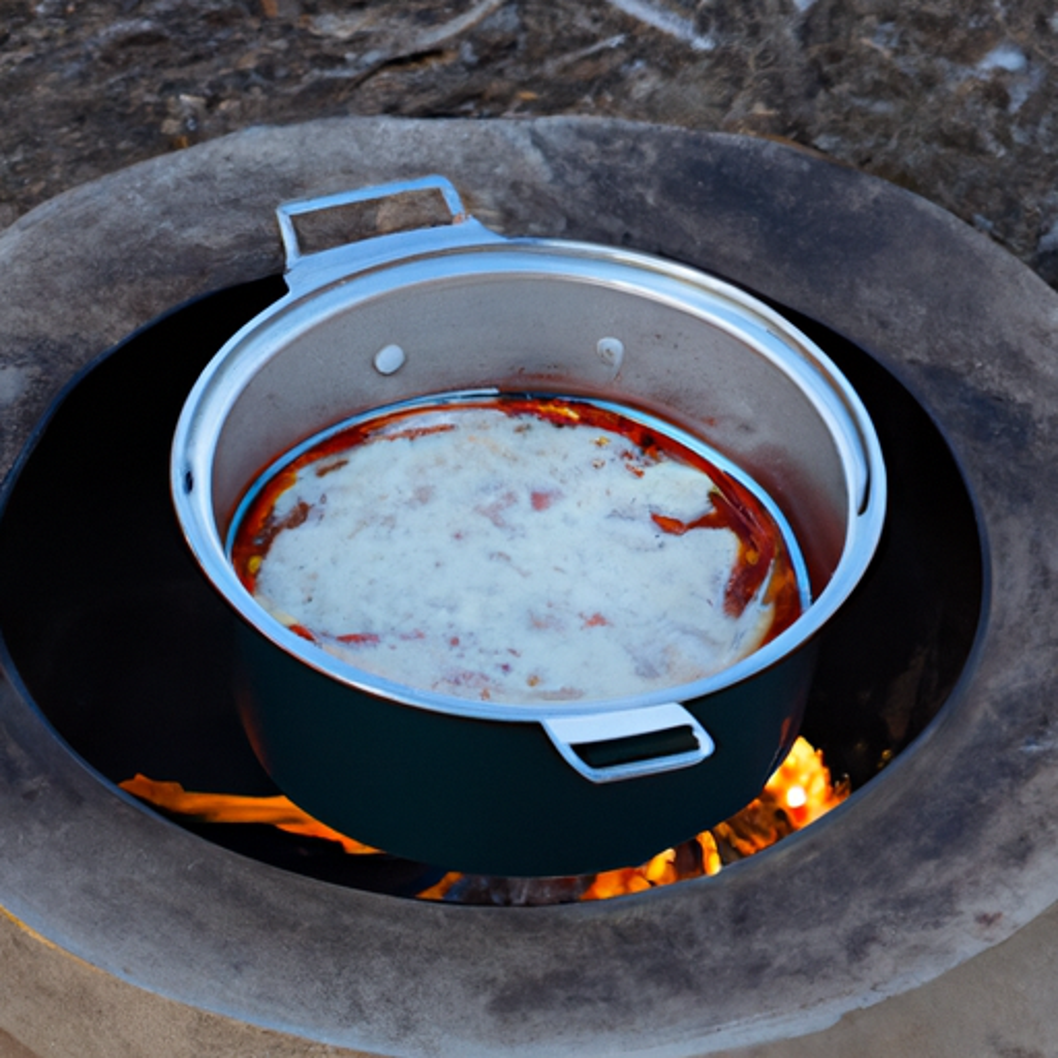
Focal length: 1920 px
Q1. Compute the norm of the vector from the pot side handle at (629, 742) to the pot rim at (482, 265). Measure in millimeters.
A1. That's roughly 257 millimeters.

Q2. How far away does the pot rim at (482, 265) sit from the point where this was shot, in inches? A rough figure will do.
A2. Maybe 31 inches.

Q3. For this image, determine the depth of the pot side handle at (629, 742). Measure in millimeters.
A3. I'd say 608 millimeters.

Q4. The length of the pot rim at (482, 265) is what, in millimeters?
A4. Around 276 millimeters long.

